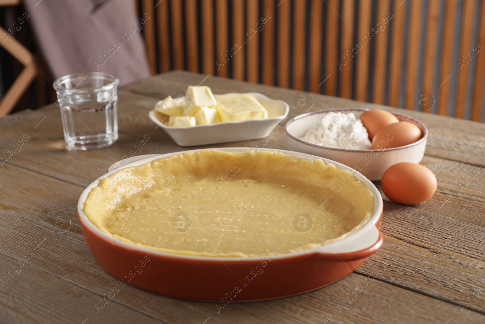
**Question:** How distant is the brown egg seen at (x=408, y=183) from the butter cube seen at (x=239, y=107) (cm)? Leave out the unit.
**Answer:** 25.1

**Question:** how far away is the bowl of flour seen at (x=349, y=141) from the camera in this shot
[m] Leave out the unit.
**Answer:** 0.790

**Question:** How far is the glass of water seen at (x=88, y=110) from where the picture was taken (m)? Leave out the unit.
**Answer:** 0.860

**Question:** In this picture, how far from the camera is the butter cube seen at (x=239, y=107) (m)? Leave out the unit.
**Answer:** 0.868

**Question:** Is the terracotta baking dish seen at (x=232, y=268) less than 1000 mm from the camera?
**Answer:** Yes.

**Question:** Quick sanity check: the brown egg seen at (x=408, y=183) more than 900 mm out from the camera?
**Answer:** No.

